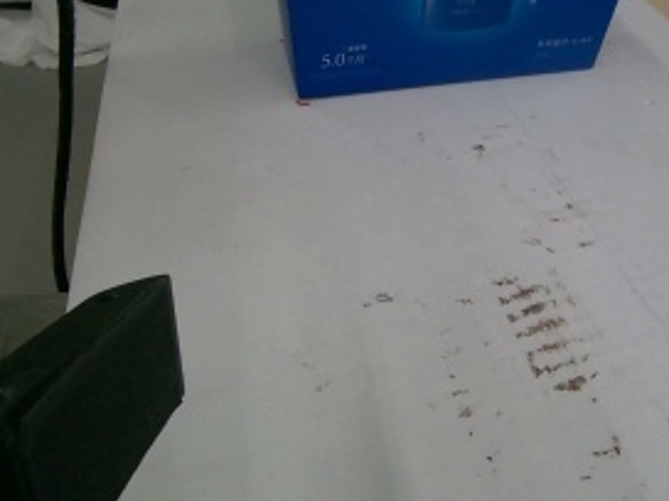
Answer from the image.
please estimate depth for the spot at x=625, y=128 Answer: about 37.3 cm
please estimate depth for the spot at x=106, y=485 Answer: about 7.2 cm
please estimate depth for the spot at x=131, y=57 Answer: about 45.7 cm
please estimate depth for the spot at x=502, y=25 Answer: about 38.6 cm
please estimate depth for the spot at x=586, y=320 Answer: about 26.8 cm
please estimate depth for the spot at x=345, y=11 Answer: about 36.4 cm
